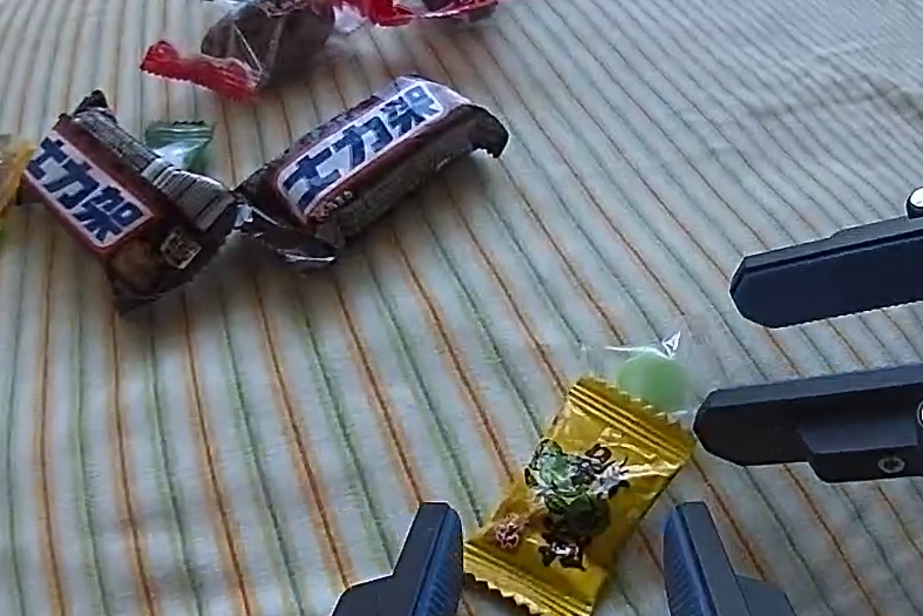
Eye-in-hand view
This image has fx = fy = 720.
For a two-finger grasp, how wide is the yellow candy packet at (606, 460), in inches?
It measures about 0.9 in.
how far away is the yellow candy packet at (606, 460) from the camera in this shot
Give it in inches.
Around 5.3 in.
